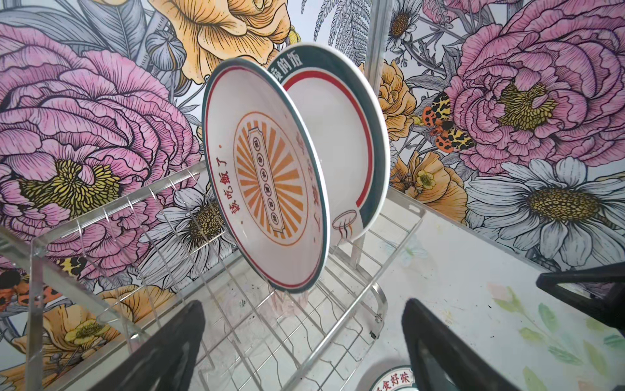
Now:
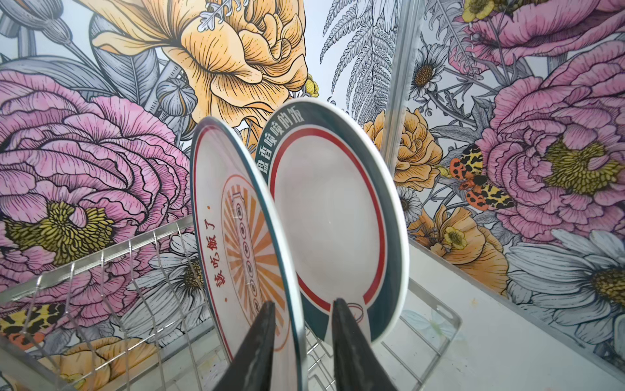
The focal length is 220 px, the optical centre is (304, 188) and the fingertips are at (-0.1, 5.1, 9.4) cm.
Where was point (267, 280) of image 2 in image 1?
[286, 193]
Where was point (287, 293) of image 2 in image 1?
[318, 184]
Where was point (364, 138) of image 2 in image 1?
[359, 75]
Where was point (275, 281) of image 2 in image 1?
[296, 191]
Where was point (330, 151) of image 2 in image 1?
[327, 91]
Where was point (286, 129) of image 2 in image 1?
[285, 74]
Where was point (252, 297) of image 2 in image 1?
[270, 212]
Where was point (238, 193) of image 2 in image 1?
[255, 128]
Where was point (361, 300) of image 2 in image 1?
[354, 206]
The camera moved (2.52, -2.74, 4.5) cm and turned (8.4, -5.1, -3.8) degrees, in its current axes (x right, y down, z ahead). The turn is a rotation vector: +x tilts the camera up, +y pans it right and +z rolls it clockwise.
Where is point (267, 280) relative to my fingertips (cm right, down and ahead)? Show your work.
Same point in image 1: (286, 193)
Lens distortion: small, but non-square pixels can throw off triangulation
Depth by eye ~ 14.8 cm
Right of the camera ~ -2.5 cm
Down from the camera ~ 5.8 cm
From the fingertips = (right, down, depth) - fingertips = (-2.5, 5.8, 14.8) - (-0.1, 5.1, 9.4) = (-2.4, 0.7, 5.4) cm
Is that point where the fingertips would close? no
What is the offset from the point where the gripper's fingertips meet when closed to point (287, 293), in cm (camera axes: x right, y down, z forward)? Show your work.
Same point in image 1: (318, 184)
Lens distortion: small, but non-square pixels can throw off triangulation
Depth by eye ~ 8.3 cm
Right of the camera ~ -0.6 cm
Down from the camera ~ 3.7 cm
From the fingertips = (right, down, depth) - fingertips = (-0.6, 3.7, 8.3) - (-0.1, 5.1, 9.4) = (-0.5, -1.4, -1.1) cm
Is that point where the fingertips would close? maybe
